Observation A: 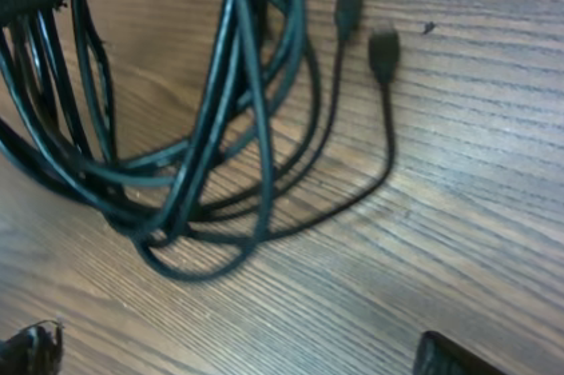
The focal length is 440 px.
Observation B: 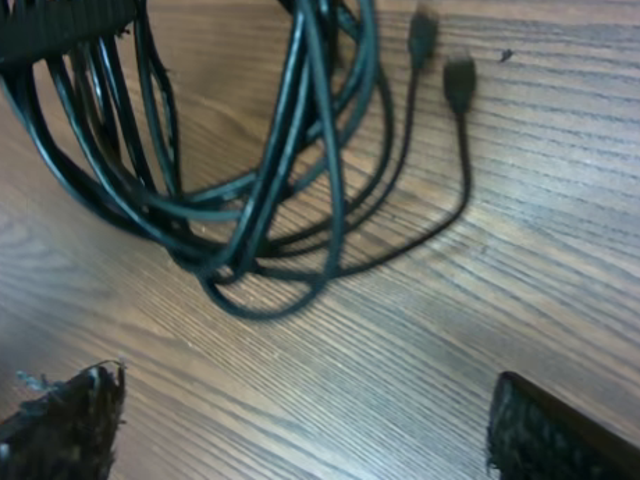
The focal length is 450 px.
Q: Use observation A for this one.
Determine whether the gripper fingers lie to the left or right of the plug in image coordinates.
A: left
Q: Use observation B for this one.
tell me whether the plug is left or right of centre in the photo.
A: right
